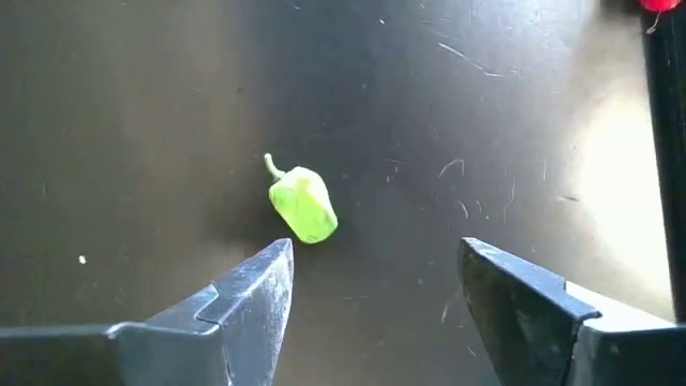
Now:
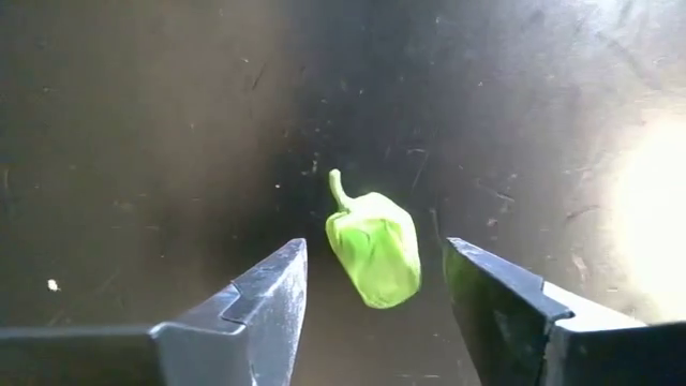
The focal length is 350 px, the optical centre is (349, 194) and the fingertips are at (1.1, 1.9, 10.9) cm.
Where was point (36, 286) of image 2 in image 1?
[70, 260]
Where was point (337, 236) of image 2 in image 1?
[272, 194]
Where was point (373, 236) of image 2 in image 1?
[295, 191]
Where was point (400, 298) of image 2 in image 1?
[324, 235]
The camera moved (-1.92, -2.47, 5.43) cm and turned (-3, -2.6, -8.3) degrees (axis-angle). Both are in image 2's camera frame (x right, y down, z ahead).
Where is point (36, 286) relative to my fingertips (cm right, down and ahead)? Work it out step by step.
In image 1: (70, 260)
Lens distortion: small
Corrected for the turn = (70, 260) rotated by (3, 2.6, 8.3) degrees = (91, 201)
Shift in y = 201 − 286 = -85 px
Pixels from centre = 201 − 194 = 7 px
Depth = (focal length × move down − pixels from centre × move ahead) ÷ shift = (350 × (-2.47) − 7 × 5.43) ÷ (-85) = (-864.5 − 38.01) ÷ (-85) = -902.51 ÷ (-85) = 10.6 cm
Right of the camera = (x − centre x) × depth ÷ focal length = (36 − 349) × 10.6 ÷ 350 = -9.5 cm
Down from the camera = (y − centre y) × depth ÷ focal length = (286 − 194) × 10.6 ÷ 350 = 2.8 cm
Offset = (right, down, depth) − fingertips = (-9.5, 2.8, 10.6) − (1.1, 1.9, 10.9) = (-10.6, 0.9, -0.3) cm
If I closed now, would that point be between the fingertips? no
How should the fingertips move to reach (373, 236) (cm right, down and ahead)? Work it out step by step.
In image 1: (295, 191)
Lens distortion: small
Corrected for the turn = (295, 191) rotated by (3, 2.6, 8.3) degrees = (313, 166)
Shift in y = 166 − 236 = -70 px
Pixels from centre = 166 − 194 = -28 px
Depth = (focal length × move down − pixels from centre × move ahead) ÷ shift = (350 × (-2.47) − (-28) × 5.43) ÷ (-70) = (-864.5 − (-152.04)) ÷ (-70) = -712.46 ÷ (-70) = 10.2 cm
Right of the camera = (x − centre x) × depth ÷ focal length = (373 − 349) × 10.2 ÷ 350 = 0.7 cm
Down from the camera = (y − centre y) × depth ÷ focal length = (236 − 194) × 10.2 ÷ 350 = 1.2 cm
Offset = (right, down, depth) − fingertips = (0.7, 1.2, 10.2) − (1.1, 1.9, 10.9) = (-0.4, -0.7, -0.7) cm
If I closed now, would that point be between the fingertips? yes
